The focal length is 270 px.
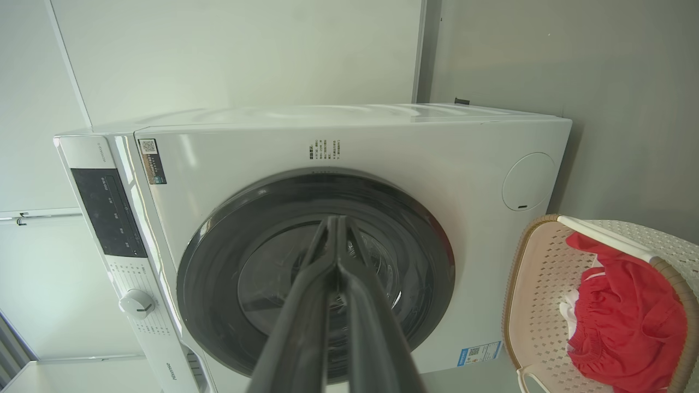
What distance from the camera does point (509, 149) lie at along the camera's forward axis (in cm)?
44.8

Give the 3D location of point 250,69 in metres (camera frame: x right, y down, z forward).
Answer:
(-0.328, -0.492, 0.887)

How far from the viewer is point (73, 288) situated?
1.075 metres

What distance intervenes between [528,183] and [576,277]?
175 mm

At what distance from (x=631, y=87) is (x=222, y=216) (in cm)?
63.8

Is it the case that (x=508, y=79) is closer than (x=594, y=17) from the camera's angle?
No

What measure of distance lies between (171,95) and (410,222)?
0.919 metres

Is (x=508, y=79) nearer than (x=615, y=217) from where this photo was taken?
No

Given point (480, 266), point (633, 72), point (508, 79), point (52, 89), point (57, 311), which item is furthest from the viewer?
point (57, 311)

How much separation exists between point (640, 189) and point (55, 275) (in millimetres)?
1767

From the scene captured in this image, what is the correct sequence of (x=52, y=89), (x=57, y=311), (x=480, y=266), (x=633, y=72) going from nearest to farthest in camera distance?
(x=633, y=72)
(x=480, y=266)
(x=52, y=89)
(x=57, y=311)

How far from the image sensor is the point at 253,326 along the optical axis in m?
0.521

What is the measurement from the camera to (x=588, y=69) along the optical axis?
444 mm

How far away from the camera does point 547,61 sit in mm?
525

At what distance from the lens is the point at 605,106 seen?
42.2 centimetres

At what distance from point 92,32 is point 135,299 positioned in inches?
33.92

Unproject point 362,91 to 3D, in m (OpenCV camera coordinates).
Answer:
(0.045, -0.455, 0.971)

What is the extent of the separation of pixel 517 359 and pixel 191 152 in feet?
2.037

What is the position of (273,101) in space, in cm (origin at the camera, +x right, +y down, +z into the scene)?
(-26.6, -40.7, 94.0)

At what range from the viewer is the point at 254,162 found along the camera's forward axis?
0.397 m

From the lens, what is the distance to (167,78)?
86.1 centimetres

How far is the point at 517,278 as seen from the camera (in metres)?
0.449

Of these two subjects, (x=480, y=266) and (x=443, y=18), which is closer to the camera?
(x=480, y=266)
